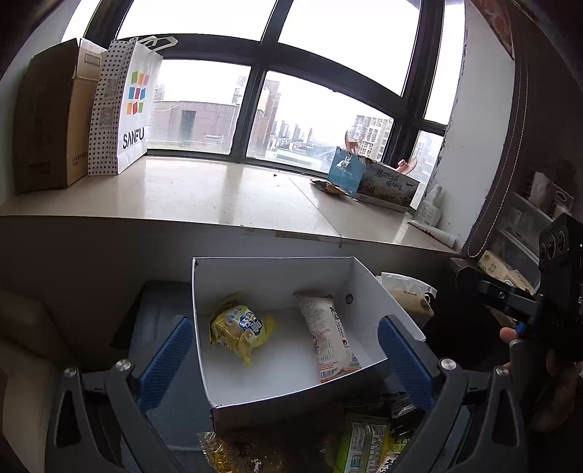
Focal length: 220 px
direct distance the SANFU paper bag at pixel (x=124, y=109)–the tissue pack at pixel (x=408, y=295) = 84.6 cm
farthest of point (x=159, y=305) and the printed box at pixel (x=375, y=180) = The printed box at pixel (x=375, y=180)
the SANFU paper bag at pixel (x=124, y=109) depth estimate = 39.4 cm
the white printed snack bag at pixel (x=330, y=337) depth = 32.0 cm
the tissue pack at pixel (x=408, y=295) range from camera = 41.1 cm
